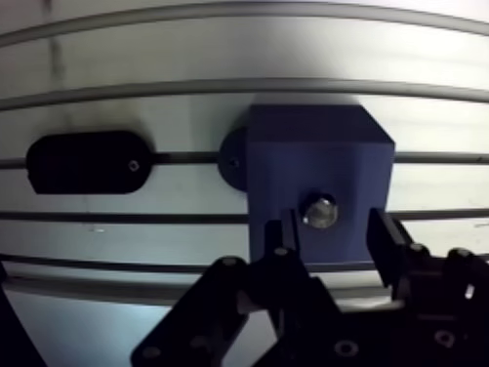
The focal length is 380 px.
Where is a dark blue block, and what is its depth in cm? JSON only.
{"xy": [320, 148], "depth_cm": 17.3}
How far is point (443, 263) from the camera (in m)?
0.128
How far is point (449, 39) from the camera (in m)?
0.217
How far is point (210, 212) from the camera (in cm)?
27.7
